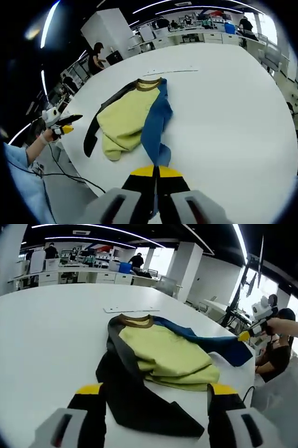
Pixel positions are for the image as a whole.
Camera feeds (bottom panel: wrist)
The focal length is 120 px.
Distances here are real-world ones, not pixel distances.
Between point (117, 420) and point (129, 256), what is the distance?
25.767 ft

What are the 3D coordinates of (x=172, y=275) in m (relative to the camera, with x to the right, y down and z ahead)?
(0.895, -2.382, 4.178)

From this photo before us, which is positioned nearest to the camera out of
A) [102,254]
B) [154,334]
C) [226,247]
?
[154,334]

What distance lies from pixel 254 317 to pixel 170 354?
352mm

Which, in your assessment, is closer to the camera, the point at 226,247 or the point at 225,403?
the point at 225,403

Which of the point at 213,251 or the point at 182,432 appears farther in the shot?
the point at 213,251

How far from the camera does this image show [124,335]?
0.335 metres

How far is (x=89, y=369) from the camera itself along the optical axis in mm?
210

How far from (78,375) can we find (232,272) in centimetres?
551.4

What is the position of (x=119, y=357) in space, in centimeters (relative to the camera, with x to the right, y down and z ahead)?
(-5.3, 3.9, 21.1)

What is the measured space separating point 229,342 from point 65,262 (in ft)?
18.876

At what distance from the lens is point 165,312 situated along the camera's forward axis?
0.636 metres

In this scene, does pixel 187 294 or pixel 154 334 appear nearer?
pixel 154 334

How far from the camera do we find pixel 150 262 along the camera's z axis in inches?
224.05

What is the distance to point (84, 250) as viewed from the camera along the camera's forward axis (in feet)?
12.493

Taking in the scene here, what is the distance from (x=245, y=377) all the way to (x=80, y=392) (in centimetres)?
47.4

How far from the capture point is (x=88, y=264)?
13.542 ft

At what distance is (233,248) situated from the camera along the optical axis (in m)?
2.368

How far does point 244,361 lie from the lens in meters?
0.324

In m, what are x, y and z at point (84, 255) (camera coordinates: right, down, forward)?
(-3.046, -3.647, 3.907)

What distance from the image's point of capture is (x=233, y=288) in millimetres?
3607

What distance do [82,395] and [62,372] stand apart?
0.151 m

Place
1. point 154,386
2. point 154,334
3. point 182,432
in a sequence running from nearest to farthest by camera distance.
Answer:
1. point 182,432
2. point 154,386
3. point 154,334
